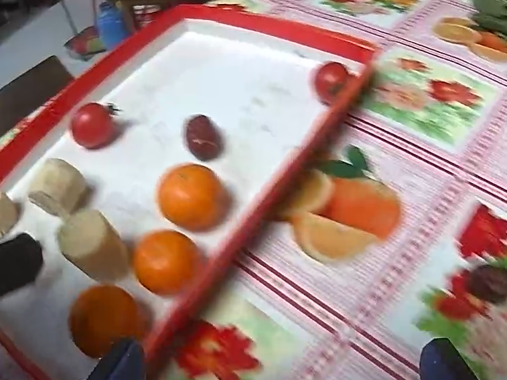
Operator: I'm about to grab the orange located at (193, 200). How wide is it in m?
Robot: 0.034
Operator: Of the orange located at (193, 200) and the red-rimmed white tray, which is a longer way from the camera?
Robot: red-rimmed white tray
Operator: Find the distance between the red tomato located at (93, 128) and the camera. Report lengths in m.
Robot: 0.259
